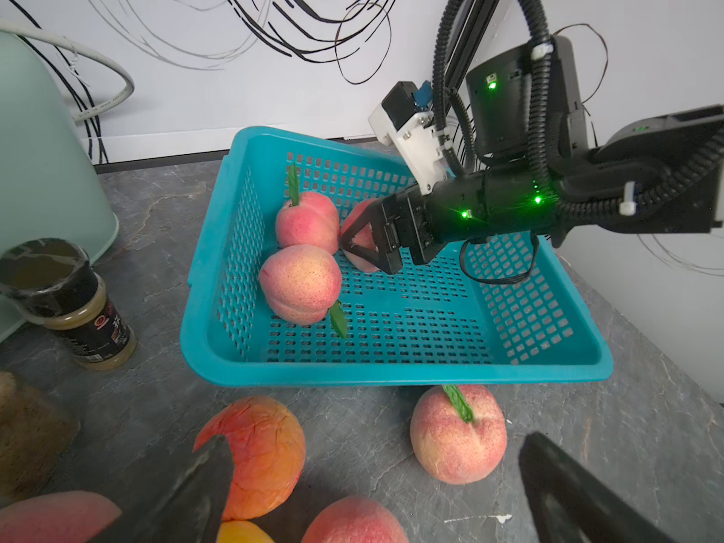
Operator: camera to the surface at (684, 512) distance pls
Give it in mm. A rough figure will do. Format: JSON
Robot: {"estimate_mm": 310}
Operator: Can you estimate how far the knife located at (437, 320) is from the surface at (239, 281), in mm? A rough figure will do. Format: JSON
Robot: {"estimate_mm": null}
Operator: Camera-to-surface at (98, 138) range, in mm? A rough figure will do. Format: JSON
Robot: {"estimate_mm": 395}
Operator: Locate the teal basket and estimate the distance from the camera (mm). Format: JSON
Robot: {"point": [389, 376], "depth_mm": 200}
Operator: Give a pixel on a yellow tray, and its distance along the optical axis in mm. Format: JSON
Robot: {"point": null, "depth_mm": null}
